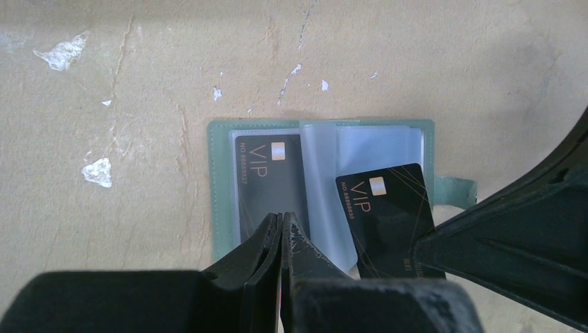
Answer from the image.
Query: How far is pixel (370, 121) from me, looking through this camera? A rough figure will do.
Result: 8 inches.
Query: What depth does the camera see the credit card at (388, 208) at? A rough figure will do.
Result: 7 inches.
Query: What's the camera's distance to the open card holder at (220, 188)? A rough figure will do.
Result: 7 inches.
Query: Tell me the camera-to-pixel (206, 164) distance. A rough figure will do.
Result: 7 inches.
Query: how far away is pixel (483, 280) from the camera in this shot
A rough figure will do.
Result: 6 inches.
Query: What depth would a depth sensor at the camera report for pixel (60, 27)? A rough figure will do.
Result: 7 inches.
